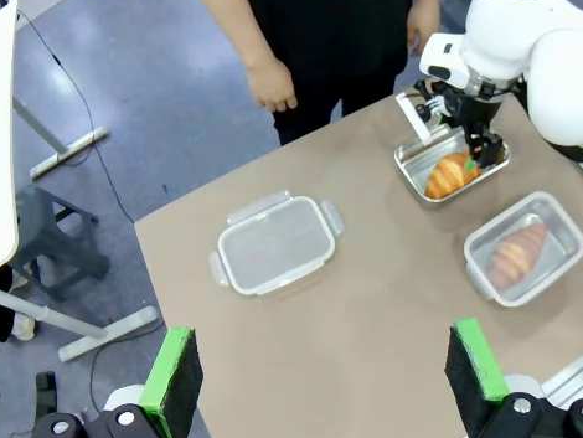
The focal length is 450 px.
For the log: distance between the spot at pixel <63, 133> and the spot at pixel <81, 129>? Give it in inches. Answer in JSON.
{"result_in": 5}
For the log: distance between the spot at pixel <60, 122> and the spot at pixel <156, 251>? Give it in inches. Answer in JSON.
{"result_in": 73}
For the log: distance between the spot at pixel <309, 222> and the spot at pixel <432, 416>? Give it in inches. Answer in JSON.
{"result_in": 15}
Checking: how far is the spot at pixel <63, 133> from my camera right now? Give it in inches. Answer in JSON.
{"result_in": 86}
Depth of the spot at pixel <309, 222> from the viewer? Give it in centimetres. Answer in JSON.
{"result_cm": 77}
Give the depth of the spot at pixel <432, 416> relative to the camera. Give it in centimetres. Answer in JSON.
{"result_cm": 61}
